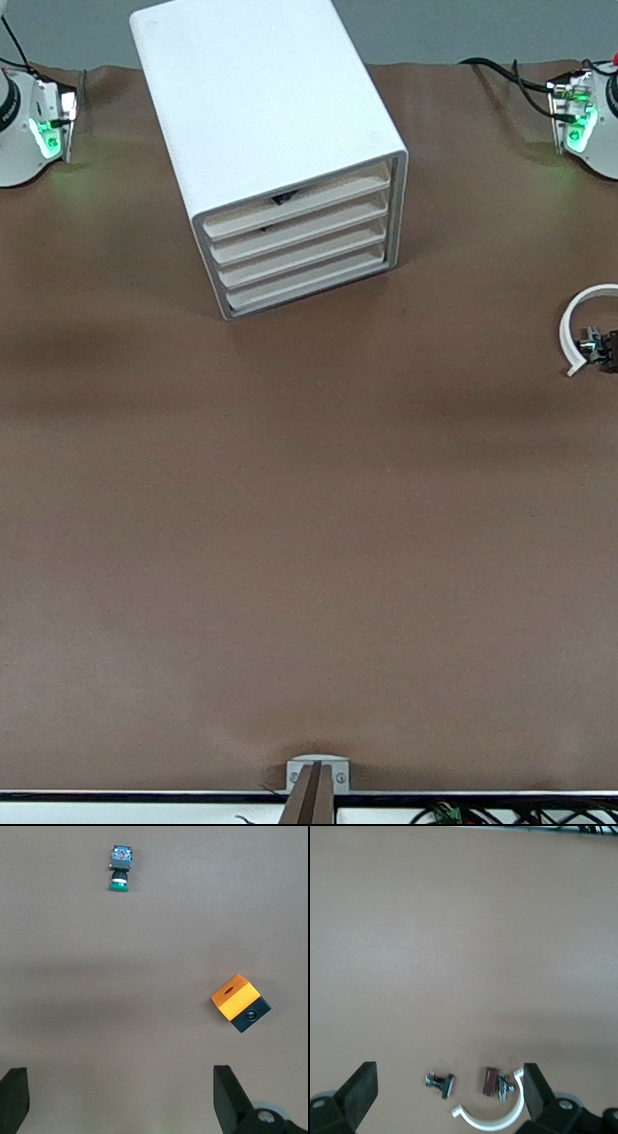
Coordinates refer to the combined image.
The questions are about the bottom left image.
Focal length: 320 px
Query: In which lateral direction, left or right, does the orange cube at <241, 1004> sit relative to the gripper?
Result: right
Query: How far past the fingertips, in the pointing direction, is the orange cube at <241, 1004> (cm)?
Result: 38.7
